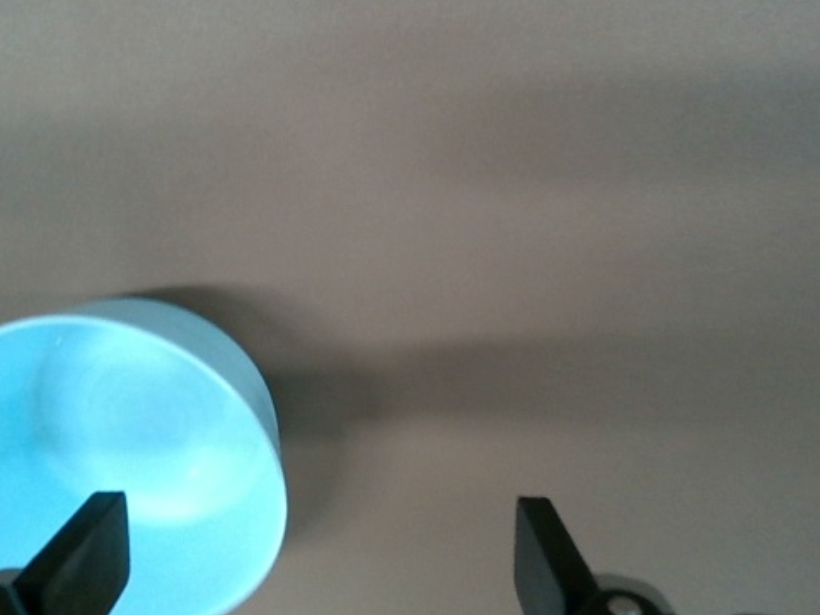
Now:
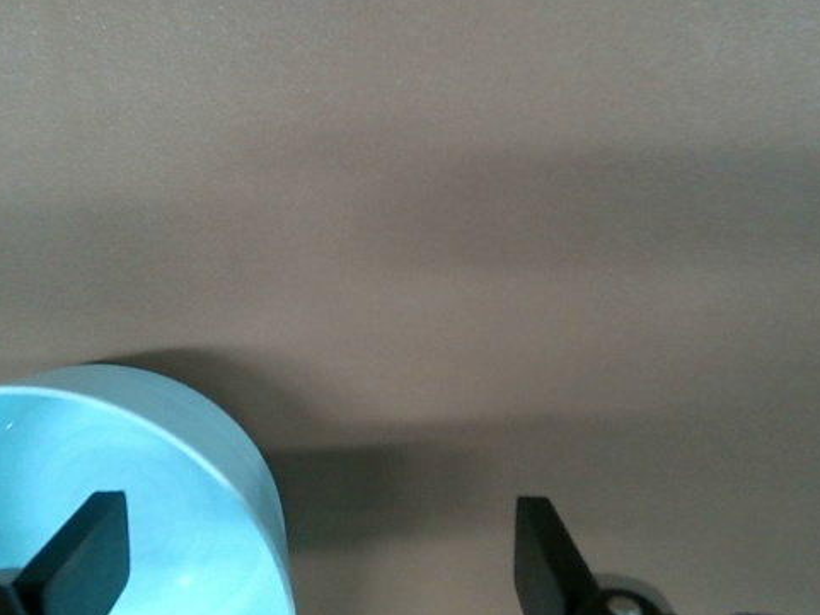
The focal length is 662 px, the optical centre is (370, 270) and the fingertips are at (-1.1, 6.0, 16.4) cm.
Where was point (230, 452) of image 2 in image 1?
[237, 371]
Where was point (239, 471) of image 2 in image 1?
[244, 386]
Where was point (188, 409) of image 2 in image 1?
[202, 335]
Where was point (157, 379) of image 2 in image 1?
[175, 310]
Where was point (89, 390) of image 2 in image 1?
[118, 317]
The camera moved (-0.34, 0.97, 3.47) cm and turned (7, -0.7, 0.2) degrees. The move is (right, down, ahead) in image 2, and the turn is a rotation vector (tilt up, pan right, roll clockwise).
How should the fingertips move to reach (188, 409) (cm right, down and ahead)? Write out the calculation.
Match in image 1: (202, 335)
Lens distortion: small
With the camera's turn undone = (202, 335) rotated by (-7, 0.7, -0.2) degrees = (208, 418)
Disparity in x = 208 - 188 = 20 px
Pixels from centre = 208 - 370 = -162 px
Depth = (focal length * move right - pixels from centre * move ahead) / disparity = (662 * (-0.34) - (-162) * 3.47) / 20 = (-225.08 - (-562.14)) / 20 = 337.06 / 20 = 16.9 cm
Right of the camera = (x - centre x) * depth / focal length = (188 - 370) * 16.9 / 662 = -4.6 cm
Down from the camera = (y - centre y) * depth / focal length = (409 - 270) * 16.9 / 662 = 3.5 cm
Offset = (right, down, depth) - fingertips = (-4.6, 3.5, 16.9) - (-1.1, 6.0, 16.4) = (-3.5, -2.5, 0.5) cm
Between the fingers? no
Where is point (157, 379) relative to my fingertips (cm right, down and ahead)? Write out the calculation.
Match in image 1: (175, 310)
Lens distortion: small
With the camera's turn undone = (175, 310) rotated by (-7, 0.7, -0.2) degrees = (181, 393)
Disparity in x = 181 - 157 = 24 px
Pixels from centre = 181 - 370 = -189 px
Depth = (focal length * move right - pixels from centre * move ahead) / disparity = (662 * (-0.34) - (-189) * 3.47) / 24 = (-225.08 - (-655.83)) / 24 = 430.75 / 24 = 17.9 cm
Right of the camera = (x - centre x) * depth / focal length = (157 - 370) * 17.9 / 662 = -5.8 cm
Down from the camera = (y - centre y) * depth / focal length = (379 - 270) * 17.9 / 662 = 2.9 cm
Offset = (right, down, depth) - fingertips = (-5.8, 2.9, 17.9) - (-1.1, 6.0, 16.4) = (-4.7, -3.1, 1.5) cm
Between the fingers? no
